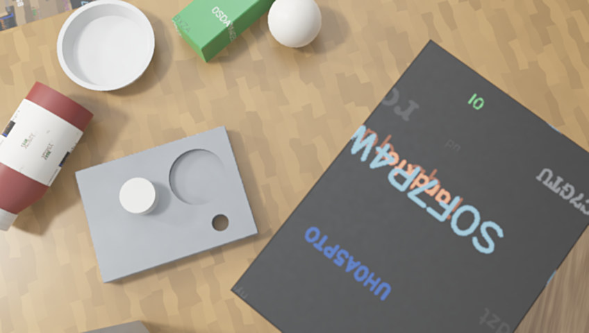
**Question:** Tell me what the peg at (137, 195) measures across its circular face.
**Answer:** 0.024 meters

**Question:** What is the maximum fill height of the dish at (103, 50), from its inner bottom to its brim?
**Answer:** 0.012 meters

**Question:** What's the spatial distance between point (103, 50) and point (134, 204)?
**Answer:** 0.129 meters

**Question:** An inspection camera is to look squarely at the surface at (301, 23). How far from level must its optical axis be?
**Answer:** 54°

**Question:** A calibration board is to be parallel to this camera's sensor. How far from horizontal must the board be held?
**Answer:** 11°

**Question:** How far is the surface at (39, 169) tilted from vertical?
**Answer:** 35°

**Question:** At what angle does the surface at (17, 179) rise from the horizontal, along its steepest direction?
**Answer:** 32°

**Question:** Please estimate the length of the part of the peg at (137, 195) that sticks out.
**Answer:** 0.012 meters

